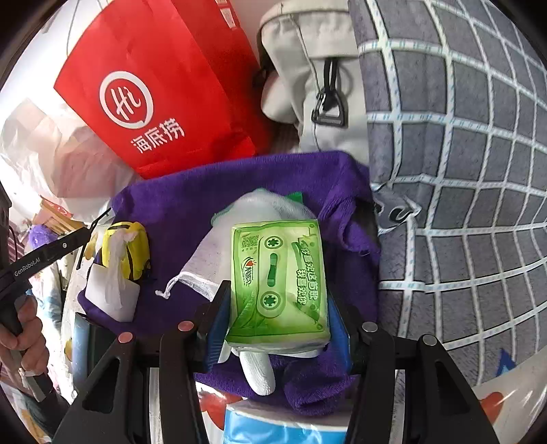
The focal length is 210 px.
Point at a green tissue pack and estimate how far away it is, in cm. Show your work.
Pixel: (278, 272)
Edge pixels: (231, 290), (325, 284)
Size in the image = √((325 − 231)² + (290 − 284)²) = 94 px
Actual size ≈ 4.8 cm
Distance from the camera = focal length × actual size ÷ size in the image = 210 × 4.8 ÷ 94 = 10.7 cm
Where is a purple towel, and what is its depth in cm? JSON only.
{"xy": [175, 207], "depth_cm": 25.6}
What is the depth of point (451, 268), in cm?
11.6
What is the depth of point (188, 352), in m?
0.064
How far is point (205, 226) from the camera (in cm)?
22.6
